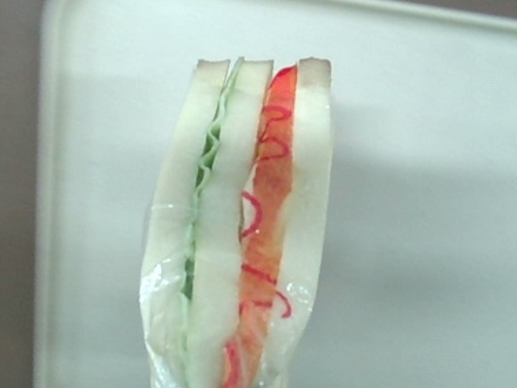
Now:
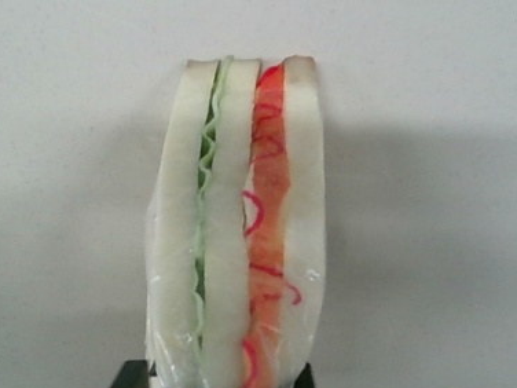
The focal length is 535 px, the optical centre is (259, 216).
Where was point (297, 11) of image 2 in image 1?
[449, 127]
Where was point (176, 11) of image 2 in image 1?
[368, 123]
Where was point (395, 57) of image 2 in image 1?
[513, 160]
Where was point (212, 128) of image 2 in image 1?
moved
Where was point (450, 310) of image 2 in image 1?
out of view
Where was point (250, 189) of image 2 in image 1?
moved
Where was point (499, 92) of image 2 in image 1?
out of view
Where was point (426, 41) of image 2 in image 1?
out of view
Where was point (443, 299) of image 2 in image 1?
out of view
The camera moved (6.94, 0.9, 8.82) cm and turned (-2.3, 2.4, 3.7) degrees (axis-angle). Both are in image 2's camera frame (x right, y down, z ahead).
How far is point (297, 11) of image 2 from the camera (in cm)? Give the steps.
Match in image 1: (449, 127)
Lens distortion: small
With the camera's turn undone = (449, 127) rotated by (2.3, -2.4, -3.7) degrees = (419, 95)
Parallax in x = 419 - 297 = 122 px
Pixels from centre = 419 - 259 = 160 px
Depth = (focal length * move right - pixels from centre * move ahead) / parallax = (535 * 6.94 - 160 * 8.82) / 122 = (3712.9 - 1411.2) / 122 = 2301.7 / 122 = 18.9 cm
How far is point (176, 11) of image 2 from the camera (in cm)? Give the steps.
Match in image 1: (368, 123)
Lens distortion: small
With the camera's turn undone = (368, 123) rotated by (2.3, -2.4, -3.7) degrees = (339, 95)
Parallax in x = 339 - 176 = 163 px
Pixels from centre = 339 - 259 = 80 px
Depth = (focal length * move right - pixels from centre * move ahead) / parallax = (535 * 6.94 - 80 * 8.82) / 163 = (3712.9 - 705.6) / 163 = 3007.3 / 163 = 18.4 cm
